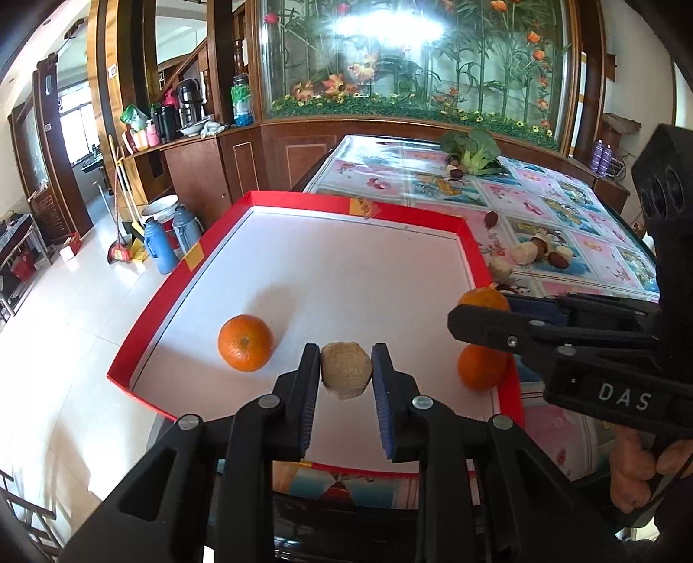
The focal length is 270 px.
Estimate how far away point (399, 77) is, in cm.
103.0
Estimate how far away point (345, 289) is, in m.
0.219
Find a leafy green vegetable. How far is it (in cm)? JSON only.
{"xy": [471, 151], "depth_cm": 44.3}
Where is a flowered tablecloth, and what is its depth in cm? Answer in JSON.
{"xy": [562, 204], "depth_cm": 41.8}
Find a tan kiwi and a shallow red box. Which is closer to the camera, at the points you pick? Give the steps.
Tan kiwi: pixel (346, 371), depth ≈ 11.6 cm
Shallow red box: pixel (299, 198), depth ≈ 29.6 cm
Compare the depths: 11.6 < 29.6
Answer: tan kiwi
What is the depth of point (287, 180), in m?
1.427
